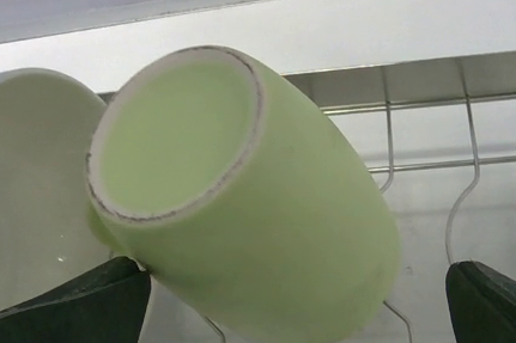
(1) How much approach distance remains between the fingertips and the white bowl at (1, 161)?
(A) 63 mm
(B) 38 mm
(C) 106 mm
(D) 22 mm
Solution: B
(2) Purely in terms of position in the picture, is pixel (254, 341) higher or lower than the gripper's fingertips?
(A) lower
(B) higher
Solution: A
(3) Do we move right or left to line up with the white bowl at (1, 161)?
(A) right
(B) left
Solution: B
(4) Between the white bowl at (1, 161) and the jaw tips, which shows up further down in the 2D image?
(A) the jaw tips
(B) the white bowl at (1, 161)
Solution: A
